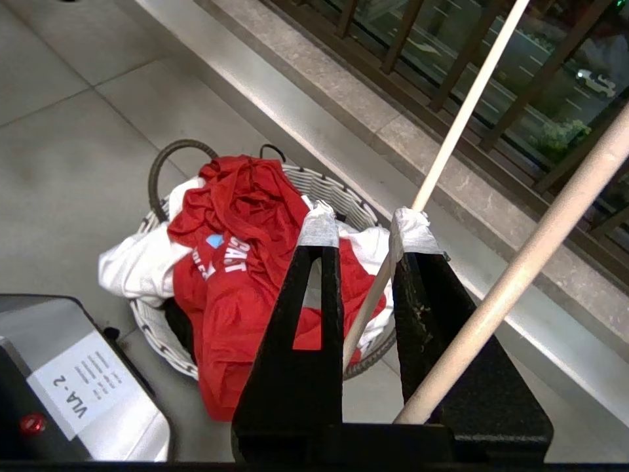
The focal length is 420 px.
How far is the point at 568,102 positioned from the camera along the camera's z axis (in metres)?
0.705

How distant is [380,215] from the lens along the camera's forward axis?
100.1 centimetres

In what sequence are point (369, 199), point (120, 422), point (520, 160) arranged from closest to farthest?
point (120, 422), point (520, 160), point (369, 199)

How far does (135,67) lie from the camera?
1.153 metres

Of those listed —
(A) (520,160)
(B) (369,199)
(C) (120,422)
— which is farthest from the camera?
(B) (369,199)

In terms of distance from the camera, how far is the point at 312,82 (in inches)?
35.07

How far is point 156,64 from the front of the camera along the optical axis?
3.839 feet

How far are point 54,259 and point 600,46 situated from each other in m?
1.041

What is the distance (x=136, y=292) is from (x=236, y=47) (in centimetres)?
68.8

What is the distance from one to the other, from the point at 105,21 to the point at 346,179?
0.829 m

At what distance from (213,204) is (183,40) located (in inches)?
30.67

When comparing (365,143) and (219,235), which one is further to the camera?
(365,143)

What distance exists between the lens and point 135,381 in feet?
1.903

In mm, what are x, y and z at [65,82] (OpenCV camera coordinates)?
(-629, -388, 1097)

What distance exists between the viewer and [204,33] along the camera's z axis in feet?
3.509

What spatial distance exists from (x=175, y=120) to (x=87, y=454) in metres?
0.792

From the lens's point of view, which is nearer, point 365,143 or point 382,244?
point 382,244

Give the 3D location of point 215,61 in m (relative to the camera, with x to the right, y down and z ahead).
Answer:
(-0.256, -0.449, 1.113)

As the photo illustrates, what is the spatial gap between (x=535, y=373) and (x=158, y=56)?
49.03 inches

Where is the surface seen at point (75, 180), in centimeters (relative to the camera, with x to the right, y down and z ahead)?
(-53.4, -12.4, 97.2)

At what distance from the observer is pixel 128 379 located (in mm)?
577

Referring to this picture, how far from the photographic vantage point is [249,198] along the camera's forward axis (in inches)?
23.70

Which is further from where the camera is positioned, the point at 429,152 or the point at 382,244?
the point at 429,152
